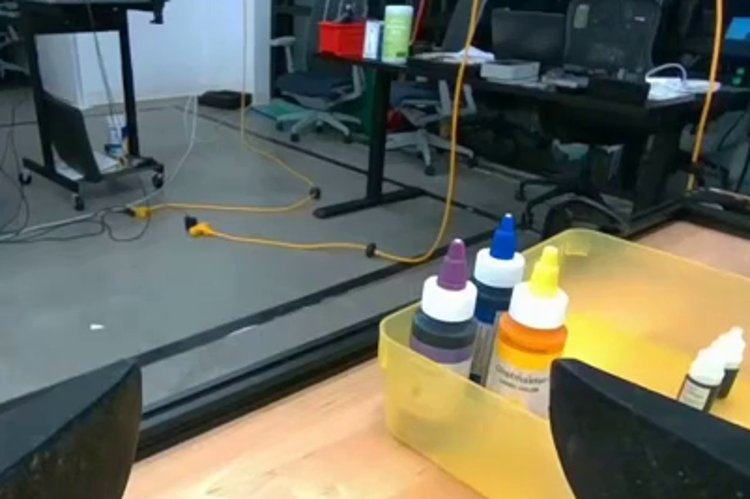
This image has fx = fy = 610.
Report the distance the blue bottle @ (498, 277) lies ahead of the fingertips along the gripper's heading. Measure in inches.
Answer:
Approximately 9.0in.
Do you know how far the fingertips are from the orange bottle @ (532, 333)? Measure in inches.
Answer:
The orange bottle @ (532, 333) is 8.7in away.
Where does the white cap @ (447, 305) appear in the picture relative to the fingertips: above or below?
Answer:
In the picture, the white cap @ (447, 305) is above the fingertips.
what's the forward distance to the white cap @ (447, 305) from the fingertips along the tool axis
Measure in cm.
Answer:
Around 19.1cm to go.
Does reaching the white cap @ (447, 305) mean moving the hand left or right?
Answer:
It's right for the white cap @ (447, 305).
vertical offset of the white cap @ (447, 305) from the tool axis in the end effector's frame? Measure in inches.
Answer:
The TCP, moving up or down in gripper coordinates to center on the white cap @ (447, 305), needs to go 2.4in down.
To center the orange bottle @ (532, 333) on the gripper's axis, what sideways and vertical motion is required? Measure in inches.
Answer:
It's 4.3in right and 2.8in down in the gripper's frame.
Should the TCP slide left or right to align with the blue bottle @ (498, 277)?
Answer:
The blue bottle @ (498, 277)? right.
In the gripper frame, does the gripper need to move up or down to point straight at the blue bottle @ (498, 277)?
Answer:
In the end effector's frame, the vertical direction toward the blue bottle @ (498, 277) is down.
